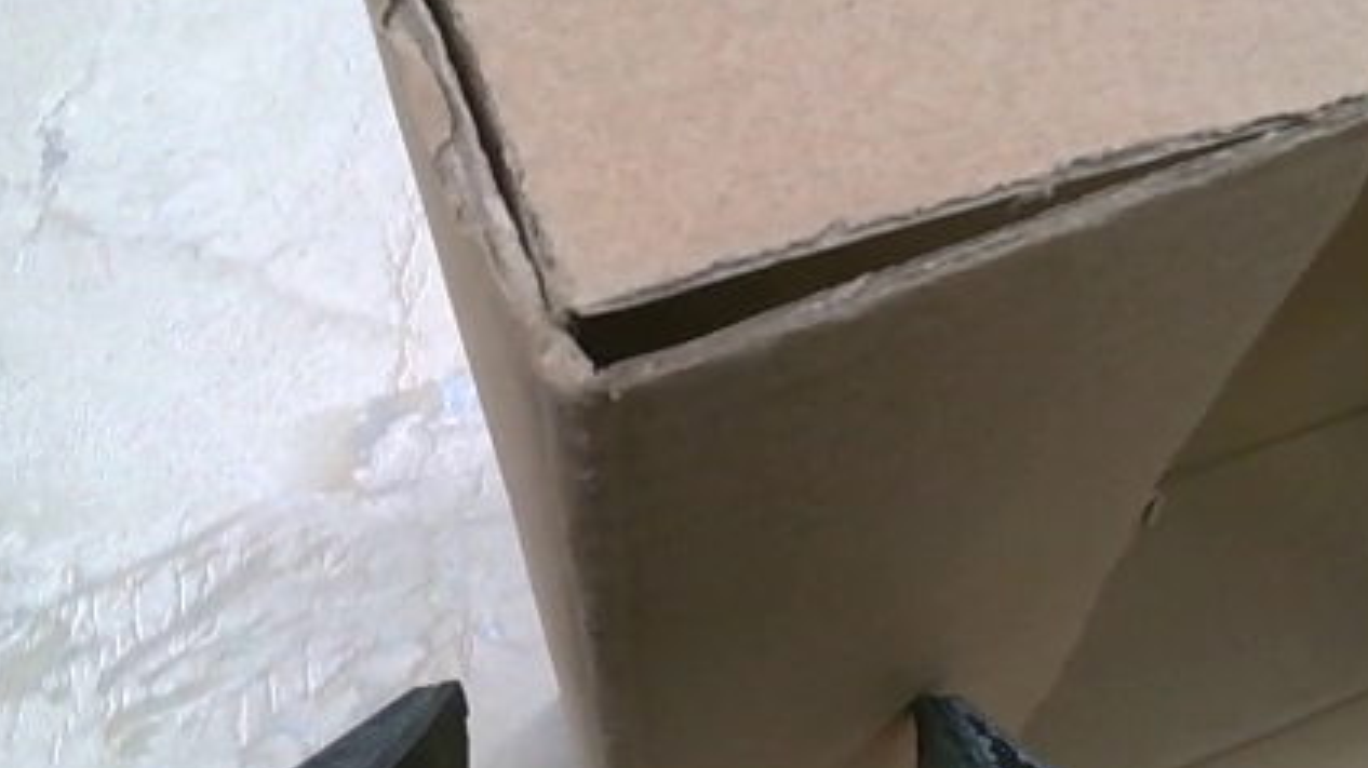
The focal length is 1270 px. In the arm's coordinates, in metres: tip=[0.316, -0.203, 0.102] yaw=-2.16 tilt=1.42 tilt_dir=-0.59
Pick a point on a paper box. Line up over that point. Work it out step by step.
Paper box: pixel (1103, 228)
Going straight down, the gripper lands at: (690, 724)
Offset right in the picture ≈ 0.030 m
Offset up in the picture ≈ 0.002 m
Picture right, in the arm's axes = (cos(yaw), sin(yaw)) = (cos(-2.16), sin(-2.16)) = (-0.556, -0.831)
Picture up, in the arm's axes = (-sin(yaw), cos(yaw)) = (0.831, -0.556)
Move = offset right · picture right + offset up · picture up = 0.030 · (-0.556, -0.831) + 0.002 · (0.831, -0.556) = (-0.015, -0.026) m
Goal = tip + move = (0.316, -0.203) + (-0.015, -0.026) = (0.301, -0.229) m
Distance to move = √((-0.015)² + (-0.026)²) = 0.030 m
Lined up before moving (within 0.02 m)? 0.030 ≥ 0.02, so no
